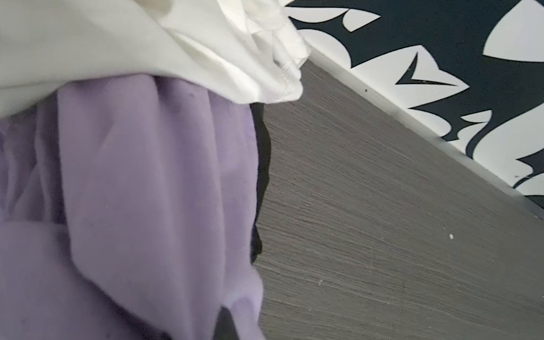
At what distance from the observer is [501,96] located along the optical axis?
0.510 m

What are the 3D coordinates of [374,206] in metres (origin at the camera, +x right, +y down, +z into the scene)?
(0.115, 0.037, 0.467)

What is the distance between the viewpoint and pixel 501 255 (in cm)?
66.3

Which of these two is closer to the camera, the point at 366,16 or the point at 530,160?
the point at 366,16

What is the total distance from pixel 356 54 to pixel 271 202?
215mm

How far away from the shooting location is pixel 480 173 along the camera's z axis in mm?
697

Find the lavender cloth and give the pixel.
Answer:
(125, 209)

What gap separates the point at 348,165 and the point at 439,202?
18.8 cm

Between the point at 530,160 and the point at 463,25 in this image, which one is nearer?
the point at 463,25

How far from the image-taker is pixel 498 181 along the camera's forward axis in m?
0.734

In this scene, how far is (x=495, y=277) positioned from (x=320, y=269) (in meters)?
0.375

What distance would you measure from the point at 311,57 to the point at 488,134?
33.1 cm

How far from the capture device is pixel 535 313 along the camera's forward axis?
0.718 metres

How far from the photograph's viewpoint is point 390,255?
479 mm

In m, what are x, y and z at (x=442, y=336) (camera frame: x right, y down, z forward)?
(0.204, 0.191, 0.531)

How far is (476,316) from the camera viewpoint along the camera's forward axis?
59.2 cm

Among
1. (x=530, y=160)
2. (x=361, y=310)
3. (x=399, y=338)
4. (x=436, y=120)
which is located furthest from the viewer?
(x=530, y=160)

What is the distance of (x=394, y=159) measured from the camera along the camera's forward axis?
1.652 ft
